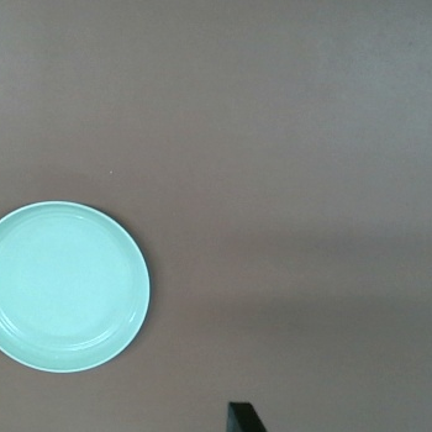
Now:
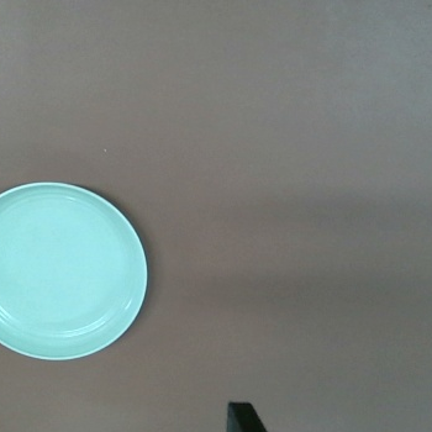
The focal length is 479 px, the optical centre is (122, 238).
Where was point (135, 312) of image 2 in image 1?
[137, 327]
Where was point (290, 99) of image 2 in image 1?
[284, 126]
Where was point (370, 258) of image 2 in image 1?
[362, 276]
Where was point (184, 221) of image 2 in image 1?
[185, 240]
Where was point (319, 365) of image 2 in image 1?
[314, 380]
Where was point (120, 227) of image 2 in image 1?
[124, 245]
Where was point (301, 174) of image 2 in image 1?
[295, 196]
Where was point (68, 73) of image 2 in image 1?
[78, 101]
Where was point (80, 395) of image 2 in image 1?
[84, 408]
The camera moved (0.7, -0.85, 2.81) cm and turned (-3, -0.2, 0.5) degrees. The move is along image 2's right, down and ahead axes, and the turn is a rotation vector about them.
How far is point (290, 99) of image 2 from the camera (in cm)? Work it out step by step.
In image 1: (284, 126)
Lens distortion: small
Without the rotation = (284, 126) rotated by (3, 0.2, -0.5) degrees = (287, 98)
Shift in x = 287 - 290 = -3 px, too small to triangulate
Depth ~ 46.7 cm
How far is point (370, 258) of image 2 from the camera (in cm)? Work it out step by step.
In image 1: (362, 276)
Lens distortion: small
Without the rotation = (362, 276) rotated by (3, 0.2, -0.5) degrees = (364, 249)
Shift in y = 249 - 258 = -9 px, too small to triangulate
Depth ~ 51.1 cm
